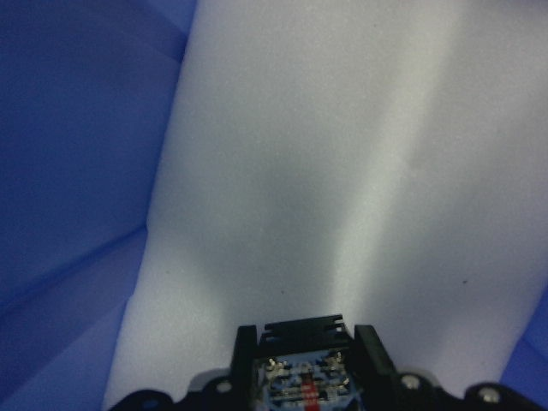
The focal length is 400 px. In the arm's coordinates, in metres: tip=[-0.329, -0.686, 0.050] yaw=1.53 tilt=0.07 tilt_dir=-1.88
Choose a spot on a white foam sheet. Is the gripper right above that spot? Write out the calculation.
White foam sheet: at (354, 162)
Where the gripper would land: (305, 348)
Gap right in the picture: about 0.022 m
Gap up in the picture: about 0.074 m
Picture right, in the arm's axes = (cos(yaw), sin(yaw)) = (cos(1.53), sin(1.53)) = (0.041, 0.999)
Picture up, in the arm's axes = (-sin(yaw), cos(yaw)) = (-0.999, 0.041)
Move = gap right * picture right + gap up * picture up = 0.022 * (0.041, 0.999) + 0.074 * (-0.999, 0.041) = (-0.073, 0.025) m
Target = tip + move = (-0.329, -0.686) + (-0.073, 0.025) = (-0.402, -0.661) m
Distance to move = sqrt((-0.073)^2 + 0.025^2) = 0.077 m
Lined up (within 0.02 m)? 0.077 >= 0.02, so no
